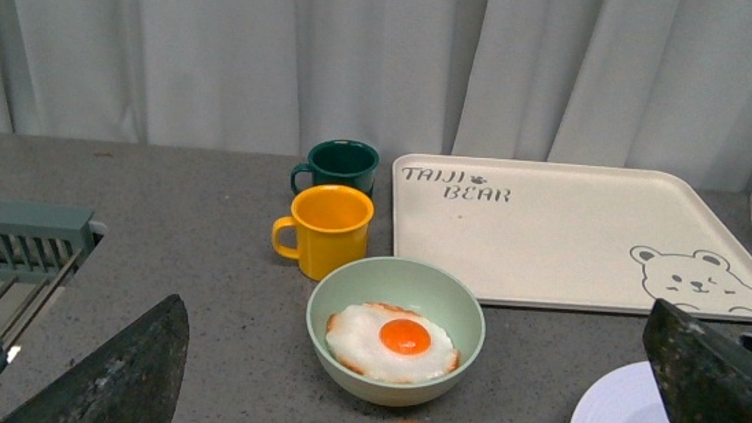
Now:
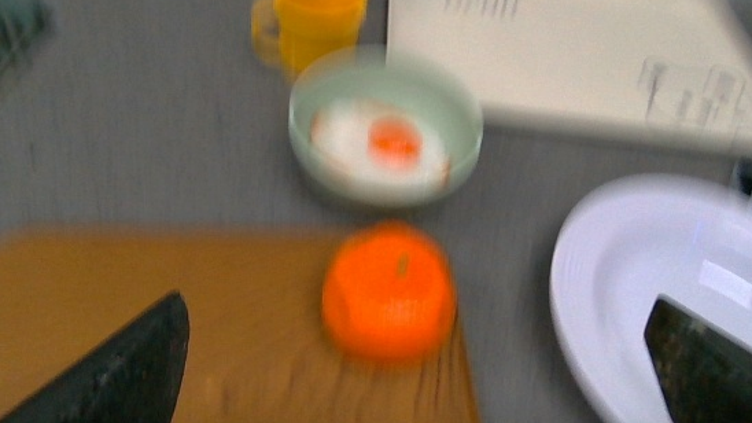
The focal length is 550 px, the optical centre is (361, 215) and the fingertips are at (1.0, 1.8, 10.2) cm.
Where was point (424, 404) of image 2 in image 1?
out of view
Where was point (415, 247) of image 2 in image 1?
out of view
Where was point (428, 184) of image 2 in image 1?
[440, 380]
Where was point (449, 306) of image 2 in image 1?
out of view
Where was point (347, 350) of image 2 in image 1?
out of view
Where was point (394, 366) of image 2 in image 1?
out of view
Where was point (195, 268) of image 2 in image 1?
out of view
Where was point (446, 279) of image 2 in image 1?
out of view
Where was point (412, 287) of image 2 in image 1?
out of view
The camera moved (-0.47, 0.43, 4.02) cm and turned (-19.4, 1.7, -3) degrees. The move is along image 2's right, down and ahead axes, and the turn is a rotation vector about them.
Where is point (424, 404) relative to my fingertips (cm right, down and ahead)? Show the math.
In image 1: out of view, so can't triangulate
Depth ≈ 31.3 cm
Right of the camera = (x − centre x) × depth ÷ focal length = (424 − 361) × 31.3 ÷ 550 = 3.6 cm
Down from the camera = (y − centre y) × depth ÷ focal length = (404 − 215) × 31.3 ÷ 550 = 10.8 cm
From the fingertips = (right, down, depth) − fingertips = (3.6, 10.8, 31.3) − (1.0, 1.8, 10.2) = (2.6, 9.0, 21.1) cm
Between the fingers? no
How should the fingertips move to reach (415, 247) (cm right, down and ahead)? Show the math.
In image 1: out of view, so can't triangulate
Depth ≈ 30.4 cm
Right of the camera = (x − centre x) × depth ÷ focal length = (415 − 361) × 30.4 ÷ 550 = 3.0 cm
Down from the camera = (y − centre y) × depth ÷ focal length = (247 − 215) × 30.4 ÷ 550 = 1.8 cm
From the fingertips = (right, down, depth) − fingertips = (3.0, 1.8, 30.4) − (1.0, 1.8, 10.2) = (2.0, 0.0, 20.2) cm
Between the fingers? no
